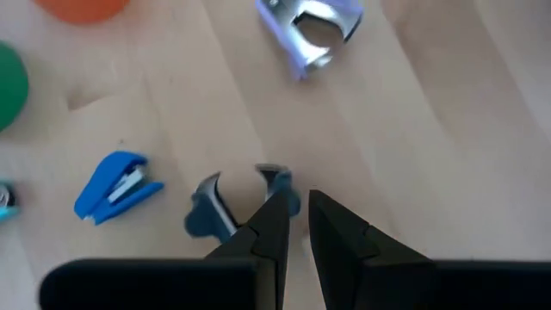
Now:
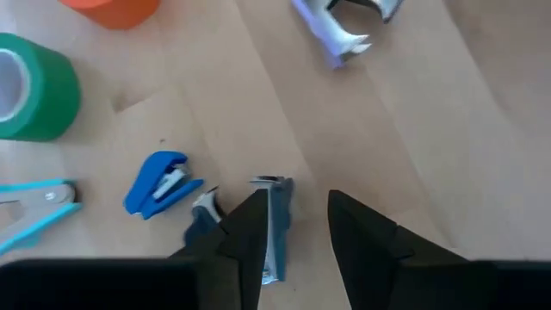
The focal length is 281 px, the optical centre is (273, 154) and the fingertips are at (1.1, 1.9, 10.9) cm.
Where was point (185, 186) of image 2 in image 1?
[144, 189]
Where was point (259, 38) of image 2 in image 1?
[228, 46]
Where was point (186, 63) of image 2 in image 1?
[151, 64]
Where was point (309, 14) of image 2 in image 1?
[277, 27]
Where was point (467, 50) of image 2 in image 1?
[412, 72]
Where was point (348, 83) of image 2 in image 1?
[310, 94]
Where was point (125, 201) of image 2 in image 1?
[75, 205]
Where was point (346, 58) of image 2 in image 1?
[309, 71]
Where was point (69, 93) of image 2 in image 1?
[14, 86]
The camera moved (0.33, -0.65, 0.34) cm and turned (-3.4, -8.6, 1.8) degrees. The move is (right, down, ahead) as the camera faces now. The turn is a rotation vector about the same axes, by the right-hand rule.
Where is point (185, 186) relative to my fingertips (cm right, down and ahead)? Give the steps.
Same point in image 1: (144, 189)
Lens distortion: small
With the camera's turn undone = (144, 189) rotated by (3.4, 8.6, -1.8) degrees = (194, 174)
Shift in y = 174 - 186 = -12 px
Pixels from centre = 174 - 154 = 20 px
Depth = (focal length * move down - pixels from centre * move ahead) / shift = (281 * (-0.65) - 20 * 0.34) / (-12) = (-182.65 - 6.8) / (-12) = -189.45 / (-12) = 15.8 cm
Right of the camera = (x - centre x) * depth / focal length = (185 - 273) * 15.8 / 281 = -4.9 cm
Down from the camera = (y - centre y) * depth / focal length = (186 - 154) * 15.8 / 281 = 1.8 cm
From the fingertips = (right, down, depth) - fingertips = (-4.9, 1.8, 15.8) - (1.1, 1.9, 10.9) = (-6.0, -0.1, 4.9) cm
Between the fingers? no
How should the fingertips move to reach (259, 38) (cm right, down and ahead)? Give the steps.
Same point in image 1: (228, 46)
Lens distortion: small
With the camera's turn undone = (228, 46) rotated by (3.4, 8.6, -1.8) degrees = (266, 29)
Shift in y = 29 - 38 = -9 px, too small to triangulate
Estimated depth ≈ 15.5 cm
Right of the camera = (x - centre x) * depth / focal length = (259 - 273) * 15.5 / 281 = -0.8 cm
Down from the camera = (y - centre y) * depth / focal length = (38 - 154) * 15.5 / 281 = -6.4 cm
From the fingertips = (right, down, depth) - fingertips = (-0.8, -6.4, 15.5) - (1.1, 1.9, 10.9) = (-1.9, -8.3, 4.6) cm
Between the fingers? no
